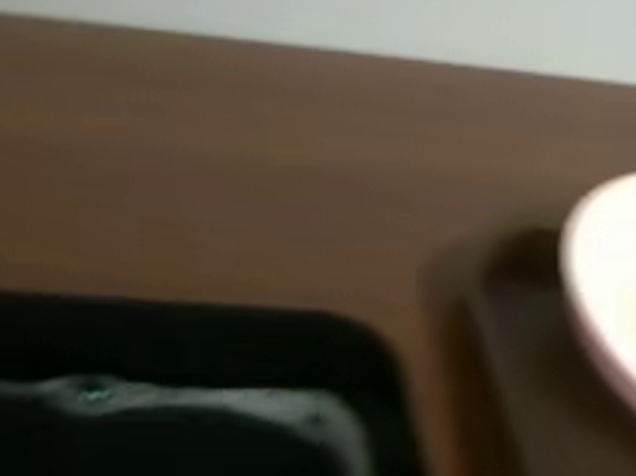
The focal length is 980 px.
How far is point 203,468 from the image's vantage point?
326 mm

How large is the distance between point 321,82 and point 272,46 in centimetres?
5.7

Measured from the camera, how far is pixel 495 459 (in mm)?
355

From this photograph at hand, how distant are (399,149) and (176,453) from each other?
0.26 m

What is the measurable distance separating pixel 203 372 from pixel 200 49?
30.3cm

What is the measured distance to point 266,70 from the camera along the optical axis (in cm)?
59.6

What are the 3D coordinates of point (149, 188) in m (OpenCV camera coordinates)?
(-0.080, -0.024, 0.465)

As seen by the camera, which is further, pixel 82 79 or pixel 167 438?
pixel 82 79

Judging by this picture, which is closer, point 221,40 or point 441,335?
point 441,335

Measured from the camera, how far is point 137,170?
1.563 ft

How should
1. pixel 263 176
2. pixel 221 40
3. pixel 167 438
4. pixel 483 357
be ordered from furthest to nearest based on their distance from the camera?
pixel 221 40, pixel 263 176, pixel 483 357, pixel 167 438

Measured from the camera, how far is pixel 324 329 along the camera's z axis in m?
0.36

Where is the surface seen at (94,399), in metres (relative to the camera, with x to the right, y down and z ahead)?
(-0.077, 0.055, 0.342)

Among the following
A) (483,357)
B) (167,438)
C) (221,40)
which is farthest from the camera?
(221,40)

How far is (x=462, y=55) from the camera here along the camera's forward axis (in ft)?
2.10

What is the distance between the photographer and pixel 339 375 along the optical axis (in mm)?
362

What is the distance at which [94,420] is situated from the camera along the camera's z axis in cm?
33.5

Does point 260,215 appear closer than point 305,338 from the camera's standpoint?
No

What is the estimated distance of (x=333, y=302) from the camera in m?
0.41

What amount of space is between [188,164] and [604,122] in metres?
0.28

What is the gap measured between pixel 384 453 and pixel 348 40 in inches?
13.95

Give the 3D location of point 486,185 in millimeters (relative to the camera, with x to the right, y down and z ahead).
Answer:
(90, -29, 521)

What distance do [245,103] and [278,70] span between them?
56 millimetres
